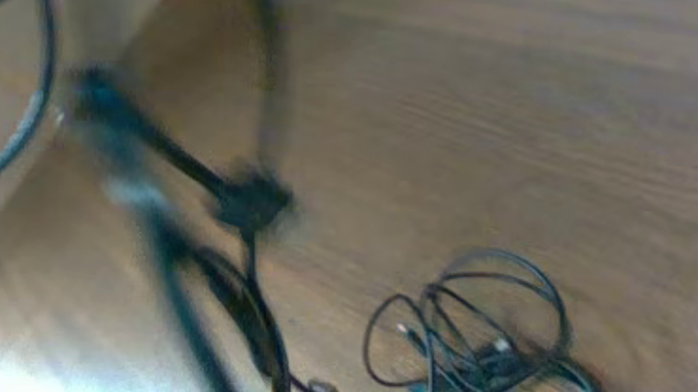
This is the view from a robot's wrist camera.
Give me the depth of the spot at pixel (587, 149). Use centimeters. Answer in JSON.
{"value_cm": 48}
How far from the camera would you say the spot at pixel (638, 36) is (centimeters)? Answer in JSON.
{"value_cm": 52}
what is distance of the spot at pixel (459, 355) to the camera
Use centimeters. Answer in JSON.
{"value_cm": 44}
